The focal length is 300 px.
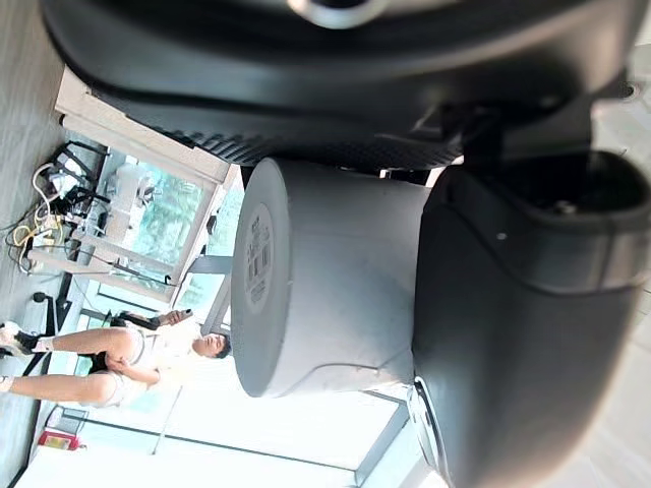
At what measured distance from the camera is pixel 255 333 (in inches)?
2.98

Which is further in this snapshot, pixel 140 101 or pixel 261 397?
pixel 261 397

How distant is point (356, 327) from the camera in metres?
0.066

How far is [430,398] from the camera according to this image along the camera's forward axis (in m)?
0.066

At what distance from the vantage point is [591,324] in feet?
0.151

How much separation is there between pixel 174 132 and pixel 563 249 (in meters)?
0.074

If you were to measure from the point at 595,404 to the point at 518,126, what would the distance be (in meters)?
0.048

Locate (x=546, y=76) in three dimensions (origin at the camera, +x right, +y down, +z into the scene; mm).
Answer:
(28, -26, 41)

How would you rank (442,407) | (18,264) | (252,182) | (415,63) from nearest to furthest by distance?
1. (415,63)
2. (442,407)
3. (252,182)
4. (18,264)

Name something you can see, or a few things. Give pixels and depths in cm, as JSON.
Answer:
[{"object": "cup", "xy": [326, 286], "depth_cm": 6.4}]

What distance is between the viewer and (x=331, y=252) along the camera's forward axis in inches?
2.57

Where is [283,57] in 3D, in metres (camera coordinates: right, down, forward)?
(-0.008, -0.028, 0.041)

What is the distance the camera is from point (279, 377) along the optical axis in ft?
0.215

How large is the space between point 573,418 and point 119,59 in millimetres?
92

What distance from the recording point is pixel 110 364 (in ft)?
5.278

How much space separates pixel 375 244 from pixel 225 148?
4.4 cm

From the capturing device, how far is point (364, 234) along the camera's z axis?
0.068m

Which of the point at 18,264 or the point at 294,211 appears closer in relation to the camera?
the point at 294,211
